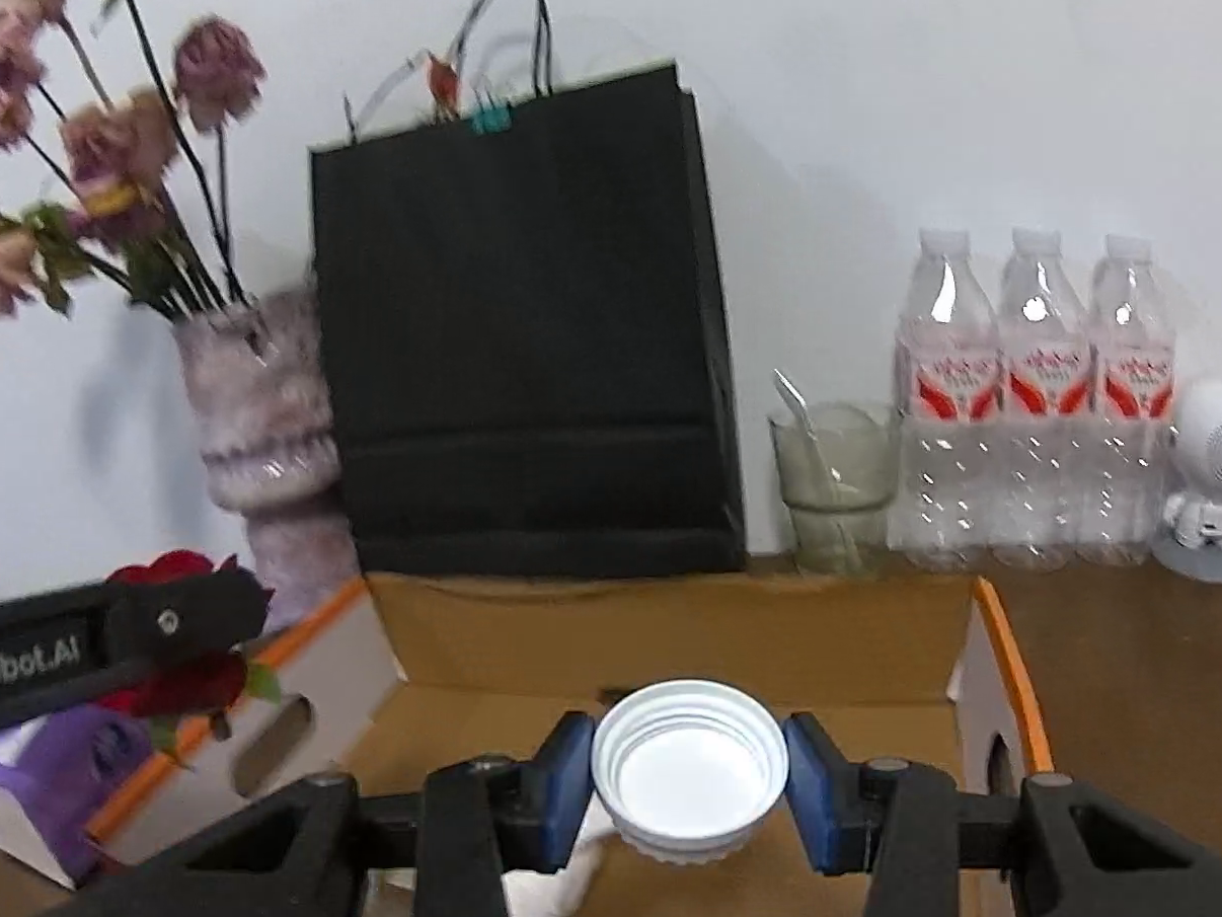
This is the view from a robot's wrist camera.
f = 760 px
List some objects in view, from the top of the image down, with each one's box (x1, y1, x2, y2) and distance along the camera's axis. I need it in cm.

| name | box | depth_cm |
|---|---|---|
| dried pink flower | [174, 16, 266, 133] | 29.8 |
| black paper bag | [312, 65, 745, 578] | 41.4 |
| dried pink flower | [60, 88, 177, 214] | 30.0 |
| clear plastic bottle | [994, 229, 1092, 569] | 41.8 |
| clear plastic bottle | [896, 230, 1001, 569] | 43.1 |
| clear plastic bottle | [1079, 235, 1175, 565] | 40.6 |
| marbled flower vase | [175, 286, 360, 629] | 44.6 |
| glass cup | [770, 402, 900, 576] | 47.4 |

